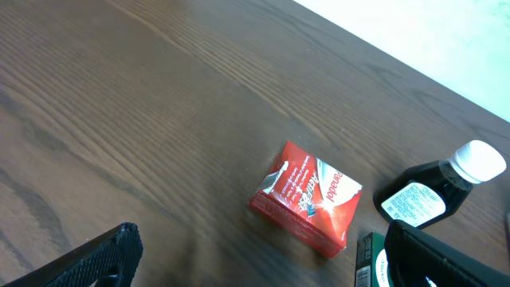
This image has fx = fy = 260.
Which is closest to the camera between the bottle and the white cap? The white cap
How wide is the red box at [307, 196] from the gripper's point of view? 8 centimeters
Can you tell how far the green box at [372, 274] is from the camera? 20 centimeters
